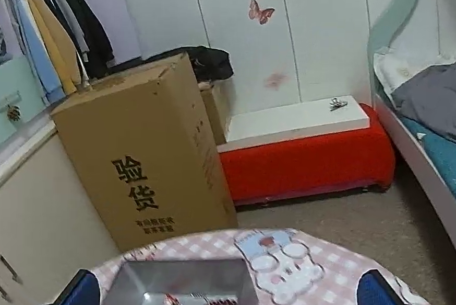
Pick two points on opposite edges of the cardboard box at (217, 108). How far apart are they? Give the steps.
Actual size ~ 26.7 cm
Edges: (214, 82), (222, 144)
Apparent size = sqrt((222 - 214)**2 + (144 - 82)**2) = 63 px
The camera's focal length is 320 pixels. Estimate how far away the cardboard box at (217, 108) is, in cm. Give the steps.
Depth = focal length * actual size / apparent size = 320 * 26.7 / 63 = 135.6 cm
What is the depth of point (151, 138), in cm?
96.6
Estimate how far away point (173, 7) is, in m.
1.36
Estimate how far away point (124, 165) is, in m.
1.03
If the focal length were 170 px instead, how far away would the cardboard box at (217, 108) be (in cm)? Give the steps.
Depth = focal length * actual size / apparent size = 170 * 26.7 / 63 = 72.0 cm
